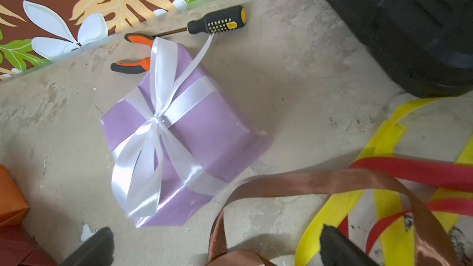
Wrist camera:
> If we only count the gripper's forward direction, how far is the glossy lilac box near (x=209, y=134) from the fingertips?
Roughly 9.9 centimeters.
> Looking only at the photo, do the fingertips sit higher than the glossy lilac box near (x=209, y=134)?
No.
